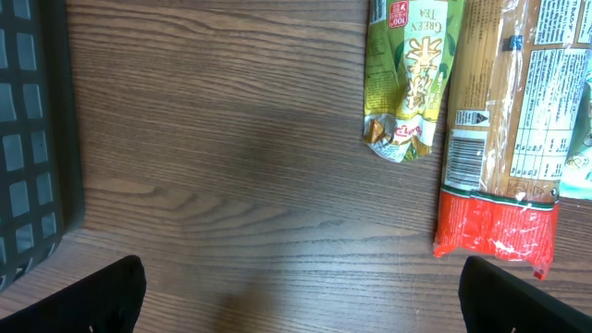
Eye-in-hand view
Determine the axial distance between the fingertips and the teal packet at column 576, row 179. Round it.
~12 centimeters
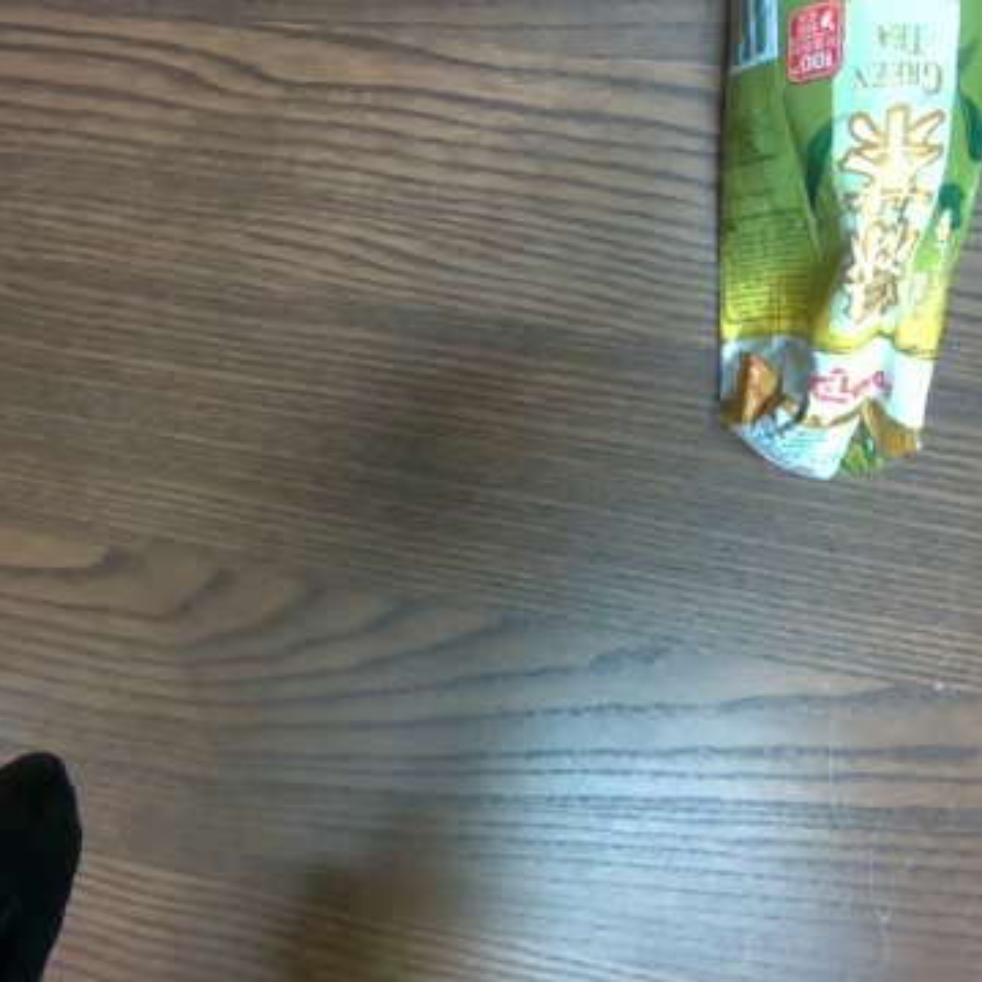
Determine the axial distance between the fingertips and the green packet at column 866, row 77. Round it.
~14 centimeters
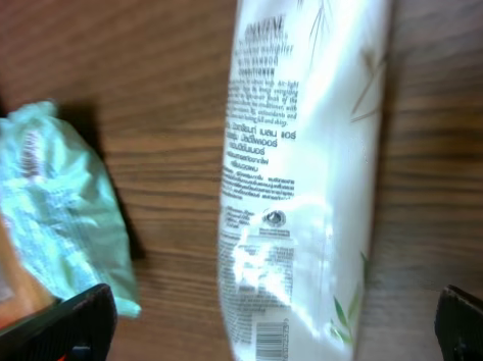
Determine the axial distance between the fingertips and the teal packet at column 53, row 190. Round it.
~9 centimeters
